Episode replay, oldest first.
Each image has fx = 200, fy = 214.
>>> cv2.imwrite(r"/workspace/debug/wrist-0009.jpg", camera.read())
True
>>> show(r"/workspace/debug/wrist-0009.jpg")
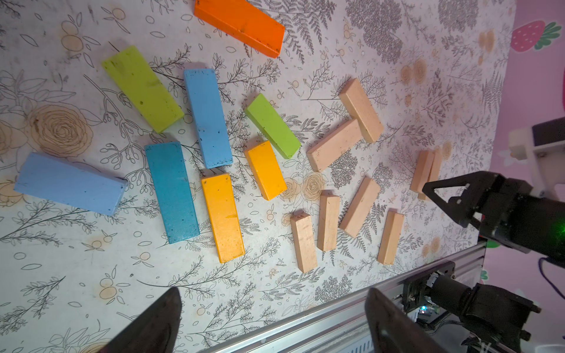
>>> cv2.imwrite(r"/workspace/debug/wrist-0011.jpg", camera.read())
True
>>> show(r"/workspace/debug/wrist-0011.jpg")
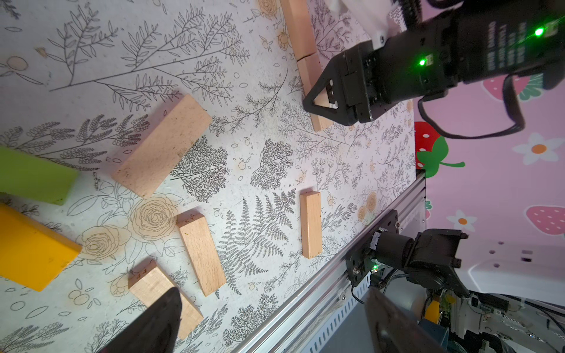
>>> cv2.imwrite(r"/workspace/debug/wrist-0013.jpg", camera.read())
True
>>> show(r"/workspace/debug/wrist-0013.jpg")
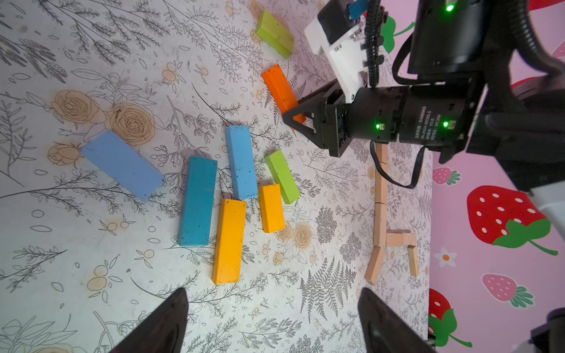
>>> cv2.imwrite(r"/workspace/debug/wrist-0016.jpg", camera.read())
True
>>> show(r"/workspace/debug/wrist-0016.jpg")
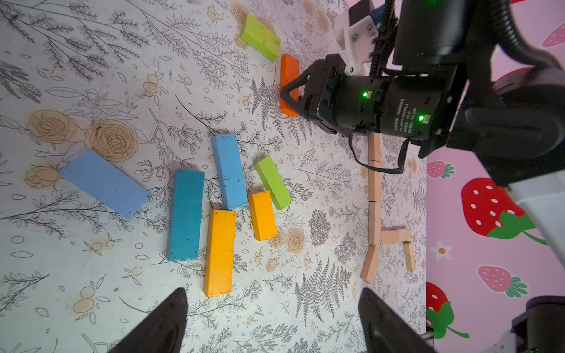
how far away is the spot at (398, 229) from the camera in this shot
510 millimeters
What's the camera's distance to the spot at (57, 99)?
167 millimeters
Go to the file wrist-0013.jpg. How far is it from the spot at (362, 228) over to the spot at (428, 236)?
398 millimeters
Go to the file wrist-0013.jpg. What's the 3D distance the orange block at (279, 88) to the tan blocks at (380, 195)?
327 millimeters
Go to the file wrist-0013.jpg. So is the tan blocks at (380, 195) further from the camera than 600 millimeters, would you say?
no
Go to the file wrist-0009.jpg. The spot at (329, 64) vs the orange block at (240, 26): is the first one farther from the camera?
yes
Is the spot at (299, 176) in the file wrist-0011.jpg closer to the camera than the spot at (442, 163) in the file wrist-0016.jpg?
yes
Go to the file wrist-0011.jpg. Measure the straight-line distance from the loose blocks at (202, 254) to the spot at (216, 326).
94 millimeters
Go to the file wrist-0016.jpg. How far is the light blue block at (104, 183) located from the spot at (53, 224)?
47 millimeters
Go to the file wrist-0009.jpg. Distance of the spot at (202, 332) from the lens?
231 millimeters
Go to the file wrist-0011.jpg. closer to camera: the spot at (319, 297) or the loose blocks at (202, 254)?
the loose blocks at (202, 254)
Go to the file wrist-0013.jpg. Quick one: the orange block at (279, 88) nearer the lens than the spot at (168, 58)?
no
